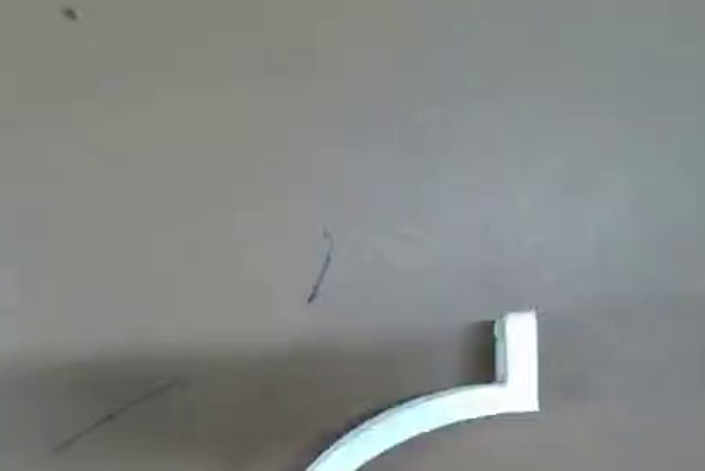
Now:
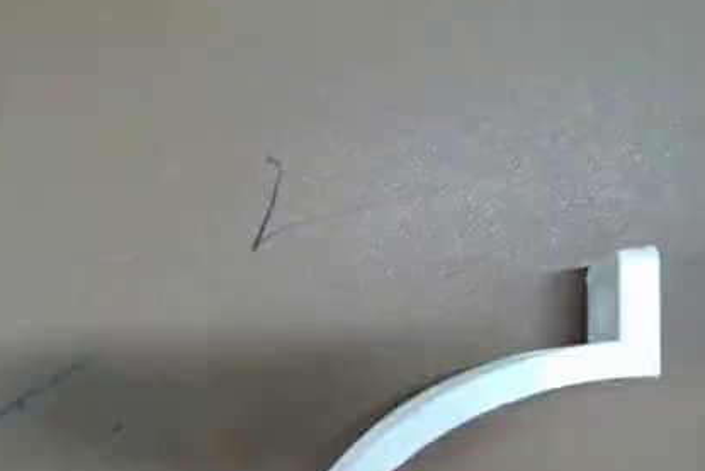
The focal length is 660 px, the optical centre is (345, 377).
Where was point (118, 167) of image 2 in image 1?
[206, 232]
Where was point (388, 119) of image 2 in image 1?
[418, 208]
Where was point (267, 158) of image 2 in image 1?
[324, 234]
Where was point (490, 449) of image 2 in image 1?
[483, 468]
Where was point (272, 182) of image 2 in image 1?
[326, 252]
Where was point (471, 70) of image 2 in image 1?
[484, 174]
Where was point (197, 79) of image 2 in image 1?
[272, 168]
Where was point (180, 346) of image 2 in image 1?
[246, 373]
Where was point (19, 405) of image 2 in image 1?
[116, 412]
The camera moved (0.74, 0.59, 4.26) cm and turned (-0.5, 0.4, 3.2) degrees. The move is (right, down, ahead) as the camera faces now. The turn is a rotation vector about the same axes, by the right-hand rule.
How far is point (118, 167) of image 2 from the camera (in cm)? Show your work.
Match in image 1: (206, 232)
Lens distortion: small
Corrected for the turn = (206, 232) rotated by (0.5, -0.4, -3.2) degrees = (193, 234)
Disparity in x = 193 - 118 = 75 px
Pixels from centre = 193 - 345 = -152 px
Depth = (focal length * move right - pixels from centre * move ahead) / disparity = (660 * 0.74 - (-152) * 4.26) / 75 = (488.4 - (-647.52)) / 75 = 1135.92 / 75 = 15.1 cm
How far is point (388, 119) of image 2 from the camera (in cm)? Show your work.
Match in image 1: (418, 208)
Lens distortion: small
Corrected for the turn = (418, 208) rotated by (0.5, -0.4, -3.2) degrees = (404, 198)
Disparity in y = 198 - 119 = 79 px
Pixels from centre = 198 - 377 = -179 px
Depth = (focal length * move down - pixels from centre * move ahead) / disparity = (660 * 0.59 - (-179) * 4.26) / 79 = (389.4 - (-762.54)) / 79 = 1151.94 / 79 = 14.6 cm
